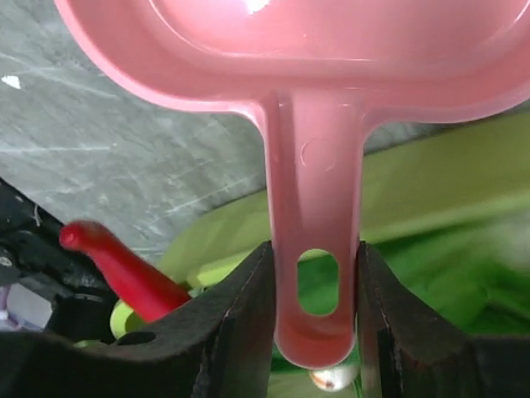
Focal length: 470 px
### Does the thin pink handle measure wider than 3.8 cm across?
no

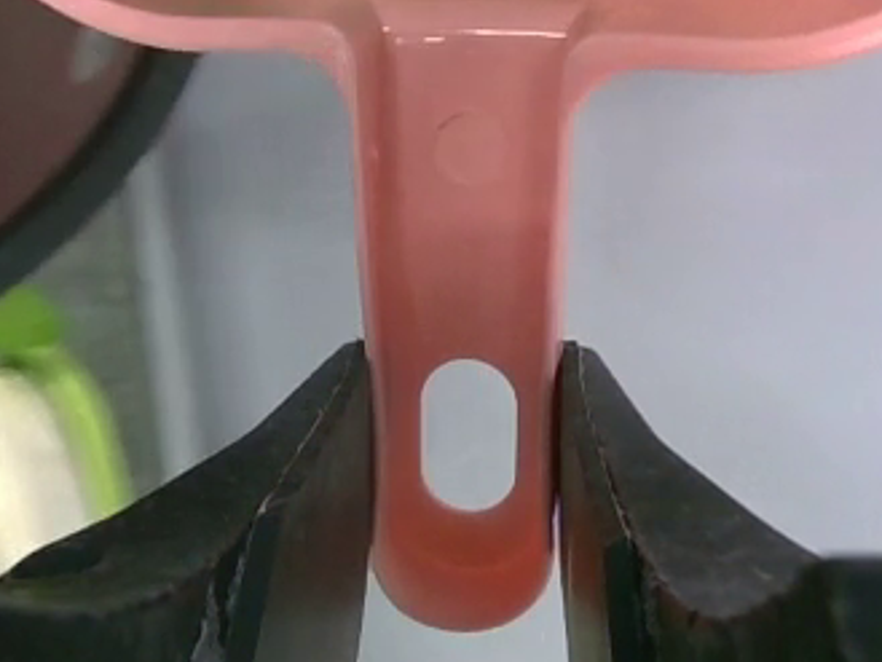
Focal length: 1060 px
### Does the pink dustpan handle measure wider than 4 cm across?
no

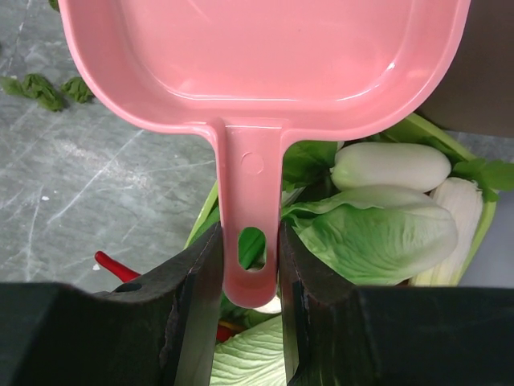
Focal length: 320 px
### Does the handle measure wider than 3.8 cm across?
no

